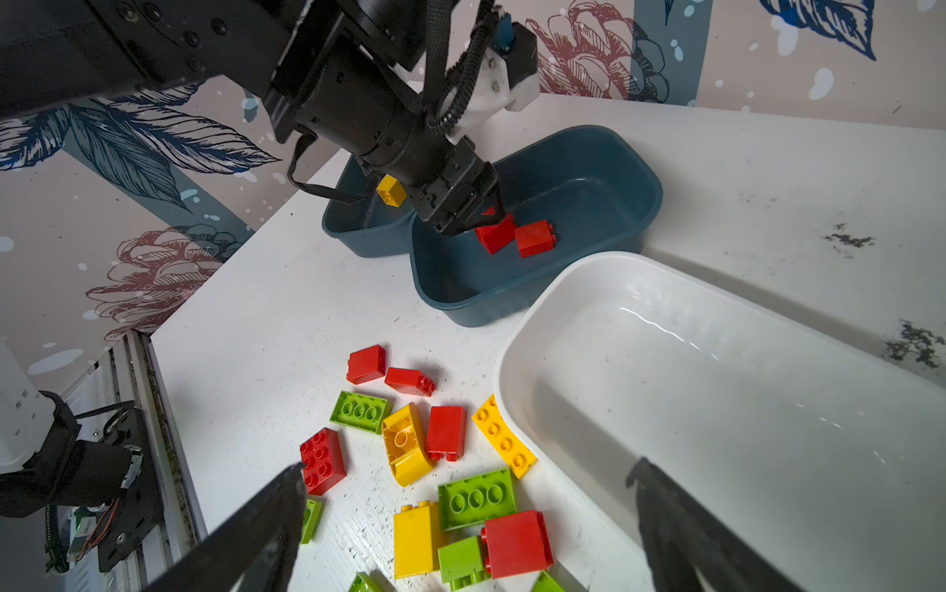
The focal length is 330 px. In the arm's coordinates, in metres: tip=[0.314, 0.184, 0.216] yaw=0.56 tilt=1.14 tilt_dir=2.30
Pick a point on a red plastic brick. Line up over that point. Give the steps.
Red plastic brick: at (323, 461)
Going straight down, the gripper lands at: (560, 524)
Gap right in the picture ≈ -0.220 m
Gap up in the picture ≈ 0.053 m
Picture right, in the arm's axes = (cos(yaw), sin(yaw)) = (cos(0.56), sin(0.56)) = (0.847, 0.531)
Picture up, in the arm's axes = (-sin(yaw), cos(yaw)) = (-0.531, 0.847)
Move = gap right × picture right + gap up × picture up = -0.220 × (0.847, 0.531) + 0.053 × (-0.531, 0.847) = (-0.214, -0.072) m
Goal = tip + move = (0.314, 0.184) + (-0.214, -0.072) = (0.100, 0.112) m
Length of the move = √((-0.214)² + (-0.072)²) = 0.226 m
Lined up before the move (within 0.02 m)? 0.226 ≥ 0.02, so no
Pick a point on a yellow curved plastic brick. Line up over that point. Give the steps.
Yellow curved plastic brick: at (402, 430)
Going straight down, the gripper lands at: (560, 524)
Gap right in the picture ≈ -0.137 m
Gap up in the picture ≈ 0.074 m
Picture right, in the arm's axes = (cos(yaw), sin(yaw)) = (cos(0.56), sin(0.56)) = (0.847, 0.531)
Picture up, in the arm's axes = (-sin(yaw), cos(yaw)) = (-0.531, 0.847)
Move = gap right × picture right + gap up × picture up = -0.137 × (0.847, 0.531) + 0.074 × (-0.531, 0.847) = (-0.155, -0.010) m
Goal = tip + move = (0.314, 0.184) + (-0.155, -0.010) = (0.159, 0.174) m
Length of the move = √((-0.155)² + (-0.010)²) = 0.155 m
Lined up before the move (within 0.02 m)? 0.155 ≥ 0.02, so no
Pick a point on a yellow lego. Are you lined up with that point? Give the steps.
Yellow lego: at (520, 459)
Going straight down, the gripper lands at: (560, 524)
Gap right in the picture ≈ -0.024 m
Gap up in the picture ≈ 0.042 m
Picture right, in the arm's axes = (cos(yaw), sin(yaw)) = (cos(0.56), sin(0.56)) = (0.847, 0.531)
Picture up, in the arm's axes = (-sin(yaw), cos(yaw)) = (-0.531, 0.847)
Move = gap right × picture right + gap up × picture up = -0.024 × (0.847, 0.531) + 0.042 × (-0.531, 0.847) = (-0.043, 0.023) m
Goal = tip + move = (0.314, 0.184) + (-0.043, 0.023) = (0.271, 0.207) m
Length of the move = √((-0.043)² + 0.023²) = 0.049 m
Lined up (within 0.02 m)? 0.049 ≥ 0.02, so no
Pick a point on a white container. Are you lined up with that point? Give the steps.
White container: at (796, 432)
Going straight down, the gripper lands at: (560, 524)
Gap right in the picture ≈ 0.166 m
Gap up in the picture ≈ 0.045 m
Picture right, in the arm's axes = (cos(yaw), sin(yaw)) = (cos(0.56), sin(0.56)) = (0.847, 0.531)
Picture up, in the arm's axes = (-sin(yaw), cos(yaw)) = (-0.531, 0.847)
Move = gap right × picture right + gap up × picture up = 0.166 × (0.847, 0.531) + 0.045 × (-0.531, 0.847) = (0.117, 0.126) m
Goal = tip + move = (0.314, 0.184) + (0.117, 0.126) = (0.431, 0.310) m
Length of the move = √(0.117² + 0.126²) = 0.172 m
Lined up (within 0.02 m)? 0.172 ≥ 0.02, so no
